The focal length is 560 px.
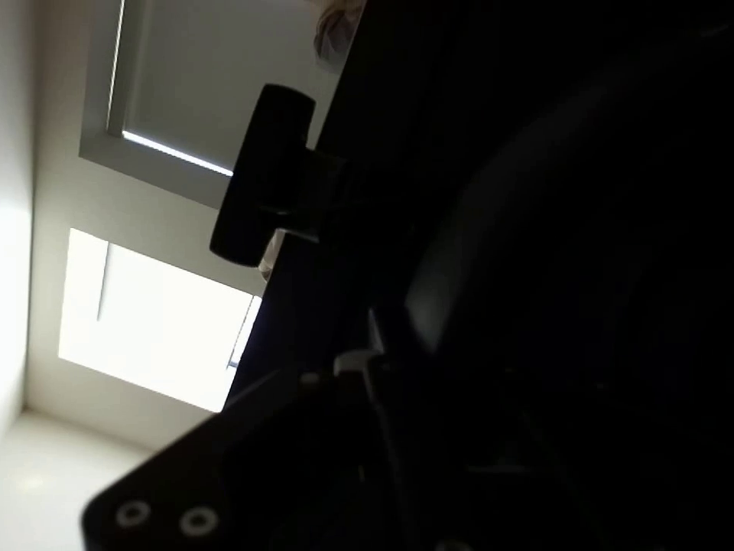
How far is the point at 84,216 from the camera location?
3370mm

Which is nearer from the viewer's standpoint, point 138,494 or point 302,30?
point 138,494

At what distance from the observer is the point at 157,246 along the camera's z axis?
3443 millimetres

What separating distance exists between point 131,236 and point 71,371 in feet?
4.96

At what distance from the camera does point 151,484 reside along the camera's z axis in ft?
0.28

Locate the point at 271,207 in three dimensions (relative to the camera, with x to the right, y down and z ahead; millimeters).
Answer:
(-47, -33, 269)

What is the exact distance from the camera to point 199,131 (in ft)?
10.76

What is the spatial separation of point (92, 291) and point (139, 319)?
1.271 ft

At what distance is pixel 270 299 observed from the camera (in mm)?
287

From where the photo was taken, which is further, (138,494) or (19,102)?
(19,102)

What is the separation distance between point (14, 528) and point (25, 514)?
0.365 feet

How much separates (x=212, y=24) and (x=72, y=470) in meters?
3.48

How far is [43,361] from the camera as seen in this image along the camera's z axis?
13.704ft

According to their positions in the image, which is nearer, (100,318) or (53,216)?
(53,216)

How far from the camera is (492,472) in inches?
3.83

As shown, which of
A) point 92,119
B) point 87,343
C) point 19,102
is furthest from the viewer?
point 87,343

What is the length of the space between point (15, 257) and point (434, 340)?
12.891 feet

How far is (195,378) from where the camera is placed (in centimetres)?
431.7

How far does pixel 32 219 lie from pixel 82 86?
1029 millimetres

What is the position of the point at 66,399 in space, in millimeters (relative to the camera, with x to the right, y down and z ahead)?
(-2450, 1007, 4387)

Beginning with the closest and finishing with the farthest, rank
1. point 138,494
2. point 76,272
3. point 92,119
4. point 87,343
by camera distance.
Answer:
point 138,494 < point 92,119 < point 76,272 < point 87,343

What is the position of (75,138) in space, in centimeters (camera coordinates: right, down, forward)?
(-165.4, -78.0, 306.8)

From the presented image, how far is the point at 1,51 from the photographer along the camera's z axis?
246.0cm
